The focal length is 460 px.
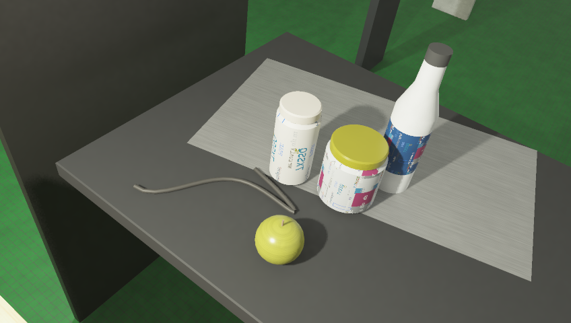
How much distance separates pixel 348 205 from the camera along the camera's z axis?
644mm

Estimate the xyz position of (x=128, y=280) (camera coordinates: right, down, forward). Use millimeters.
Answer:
(-417, 316, 1236)

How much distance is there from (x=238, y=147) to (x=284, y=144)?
0.127 metres

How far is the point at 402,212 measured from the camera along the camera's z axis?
0.677 meters

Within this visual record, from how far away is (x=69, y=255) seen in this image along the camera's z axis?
988 millimetres

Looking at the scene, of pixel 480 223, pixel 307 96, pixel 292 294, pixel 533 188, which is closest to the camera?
pixel 292 294

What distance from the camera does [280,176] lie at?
67.5 centimetres

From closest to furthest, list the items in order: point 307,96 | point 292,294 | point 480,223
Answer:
point 292,294
point 307,96
point 480,223

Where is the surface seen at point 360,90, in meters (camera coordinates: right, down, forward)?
(0.144, -0.136, 0.889)

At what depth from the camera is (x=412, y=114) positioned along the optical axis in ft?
1.985

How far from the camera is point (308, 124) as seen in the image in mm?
607

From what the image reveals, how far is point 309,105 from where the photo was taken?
2.017 feet

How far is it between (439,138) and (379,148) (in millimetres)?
243

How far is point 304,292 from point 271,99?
1.262 ft

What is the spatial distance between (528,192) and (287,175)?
0.392m

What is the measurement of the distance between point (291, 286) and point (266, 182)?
0.173 m

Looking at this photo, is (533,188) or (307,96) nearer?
(307,96)

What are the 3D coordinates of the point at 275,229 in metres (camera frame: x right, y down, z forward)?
(-0.012, 0.082, 0.558)

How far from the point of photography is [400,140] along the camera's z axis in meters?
0.635

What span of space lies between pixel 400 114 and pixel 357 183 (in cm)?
10.8

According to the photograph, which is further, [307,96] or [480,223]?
[480,223]

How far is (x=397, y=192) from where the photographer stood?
2.303ft
